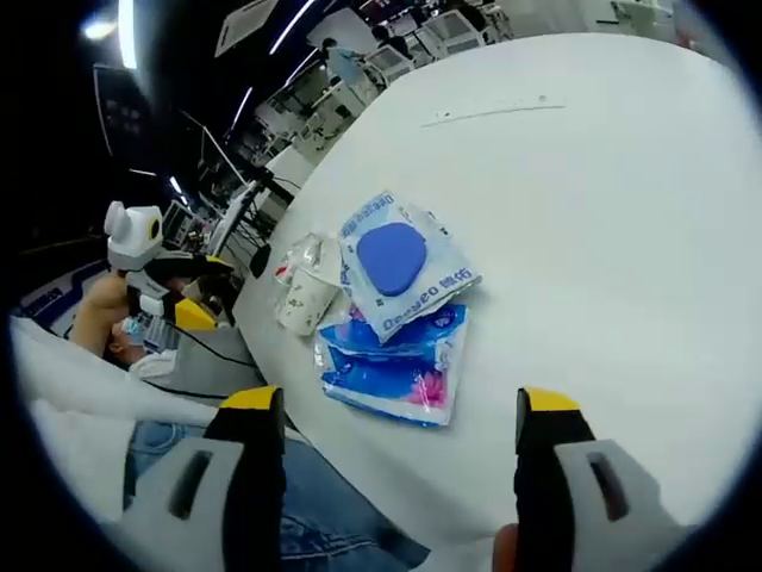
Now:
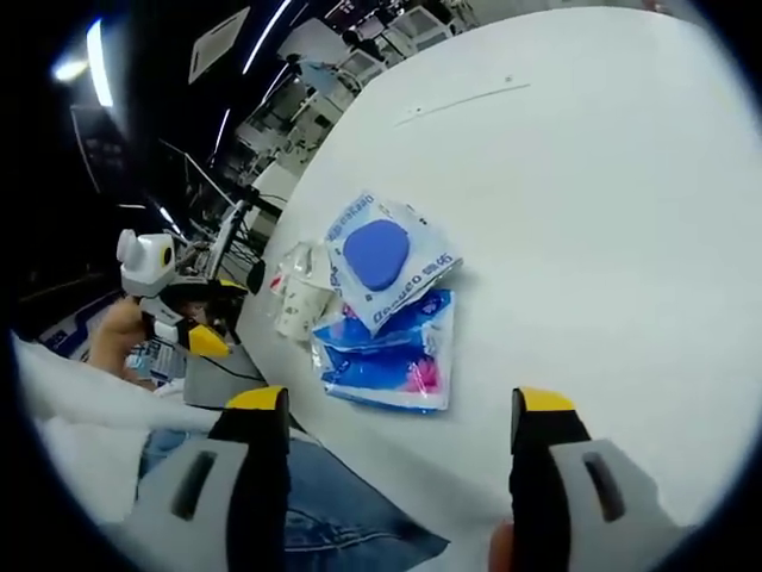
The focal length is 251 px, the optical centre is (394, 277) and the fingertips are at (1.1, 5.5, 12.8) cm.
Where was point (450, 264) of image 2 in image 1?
[469, 280]
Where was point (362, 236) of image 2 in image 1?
[378, 237]
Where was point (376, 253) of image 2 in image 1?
[392, 257]
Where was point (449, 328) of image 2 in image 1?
[461, 344]
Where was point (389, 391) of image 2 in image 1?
[392, 400]
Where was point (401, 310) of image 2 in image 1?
[414, 321]
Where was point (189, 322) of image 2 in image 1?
[176, 296]
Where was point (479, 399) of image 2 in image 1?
[482, 418]
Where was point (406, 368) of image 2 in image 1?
[412, 379]
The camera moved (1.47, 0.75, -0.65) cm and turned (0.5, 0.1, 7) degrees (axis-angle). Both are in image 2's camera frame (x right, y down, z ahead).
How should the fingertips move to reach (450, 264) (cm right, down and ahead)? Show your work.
Same point in image 1: (469, 280)
Lens distortion: too large to triangulate
Depth by eye: about 21.0 cm
Right of the camera = (x - centre x) * depth / focal length = (450 - 394) * 21.0 / 251 = 4.7 cm
Down from the camera = (y - centre y) * depth / focal length = (264 - 277) * 21.0 / 251 = -1.1 cm
From the fingertips = (right, down, depth) - fingertips = (4.7, -1.1, 21.0) - (1.1, 5.5, 12.8) = (3.6, -6.6, 8.2) cm
Is that point where the fingertips would close? no
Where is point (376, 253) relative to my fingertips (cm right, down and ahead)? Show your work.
Same point in image 1: (392, 257)
Lens distortion: small
Without the rotation = (392, 257) rotated by (-0.5, -0.1, -7) degrees = (389, 260)
Shift in x = 389 - 376 = 13 px
Pixels from centre = 389 - 394 = -5 px
Depth = (focal length * move right - pixels from centre * move ahead) / shift = (251 * 1.47 - (-5) * (-0.65)) / 13 = (368.97 - 3.25) / 13 = 365.72 / 13 = 28.1 cm
Right of the camera = (x - centre x) * depth / focal length = (376 - 394) * 28.1 / 251 = -2.0 cm
Down from the camera = (y - centre y) * depth / focal length = (253 - 277) * 28.1 / 251 = -2.7 cm
From the fingertips = (right, down, depth) - fingertips = (-2.0, -2.7, 28.1) - (1.1, 5.5, 12.8) = (-3.1, -8.2, 15.3) cm
Is that point where the fingertips would close? no
